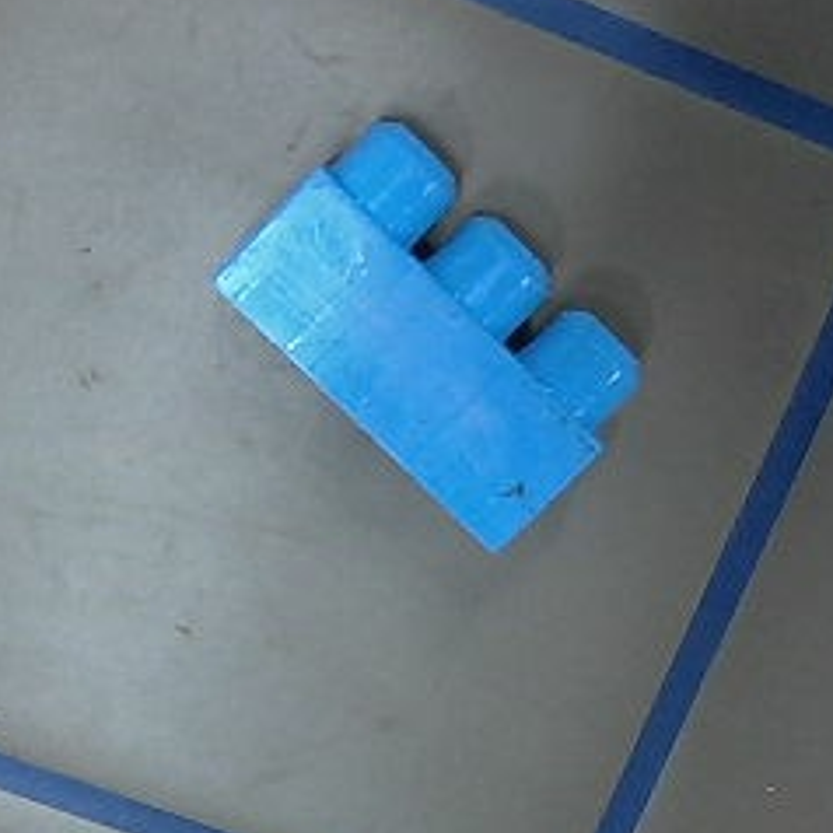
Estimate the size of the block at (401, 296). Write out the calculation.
Physical span ~ 9.5 cm
Opposite edges: (296, 191), (578, 473)
Apparent span = sqrt((578 - 296)**2 + (473 - 191)**2) = 399 px
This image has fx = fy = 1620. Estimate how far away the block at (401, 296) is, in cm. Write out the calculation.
Depth = focal length * physical span / apparent span = 1620 * 9.5 / 399 = 38.6 cm
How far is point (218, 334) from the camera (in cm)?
41.2
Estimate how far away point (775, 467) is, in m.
0.428
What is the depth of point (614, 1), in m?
0.398
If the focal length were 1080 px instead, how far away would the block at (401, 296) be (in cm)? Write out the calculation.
Depth = focal length * physical span / apparent span = 1080 * 9.5 / 399 = 25.7 cm
